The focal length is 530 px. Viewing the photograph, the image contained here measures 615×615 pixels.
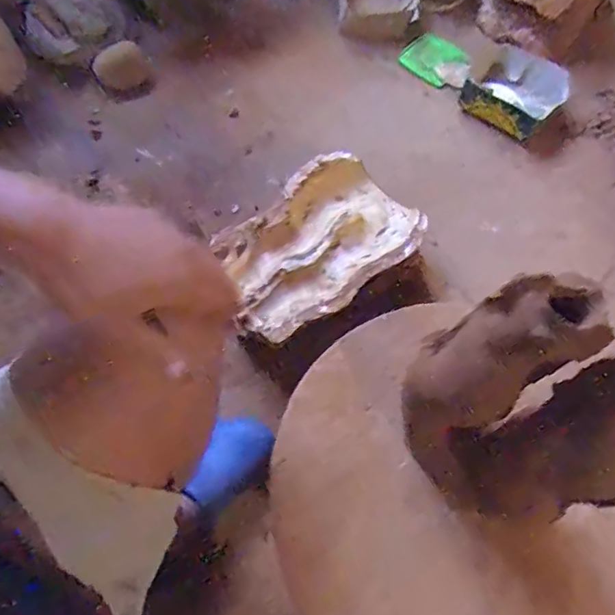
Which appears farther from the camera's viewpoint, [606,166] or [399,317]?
[606,166]

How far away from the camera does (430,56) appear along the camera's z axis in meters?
1.201

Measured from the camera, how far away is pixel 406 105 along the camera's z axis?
1177mm

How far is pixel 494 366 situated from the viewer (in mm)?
341

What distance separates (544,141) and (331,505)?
2.959ft

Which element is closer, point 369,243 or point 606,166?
point 369,243

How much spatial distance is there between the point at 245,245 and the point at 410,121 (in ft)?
1.807

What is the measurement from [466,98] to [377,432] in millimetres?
846

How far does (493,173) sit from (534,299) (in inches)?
34.92

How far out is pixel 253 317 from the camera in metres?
0.784

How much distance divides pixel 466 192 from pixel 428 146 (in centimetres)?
13.1

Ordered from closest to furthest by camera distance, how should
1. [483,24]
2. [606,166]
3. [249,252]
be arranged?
[249,252], [606,166], [483,24]

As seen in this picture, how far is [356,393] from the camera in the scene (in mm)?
587

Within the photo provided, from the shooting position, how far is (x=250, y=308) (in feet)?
2.635

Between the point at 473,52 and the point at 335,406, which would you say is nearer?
the point at 335,406

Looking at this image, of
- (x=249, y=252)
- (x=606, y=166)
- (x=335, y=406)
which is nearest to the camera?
(x=335, y=406)

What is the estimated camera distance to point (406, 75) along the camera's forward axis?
1203 millimetres

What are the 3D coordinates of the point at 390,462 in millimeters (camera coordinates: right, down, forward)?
(89, 164, 560)

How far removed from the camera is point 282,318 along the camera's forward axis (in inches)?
31.37

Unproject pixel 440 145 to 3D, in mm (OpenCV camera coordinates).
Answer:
(291, -353, 1126)

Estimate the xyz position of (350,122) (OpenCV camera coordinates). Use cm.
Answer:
(9.9, -41.9, 118.9)

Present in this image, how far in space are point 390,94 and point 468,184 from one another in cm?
28.6

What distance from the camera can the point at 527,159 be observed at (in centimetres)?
108.1
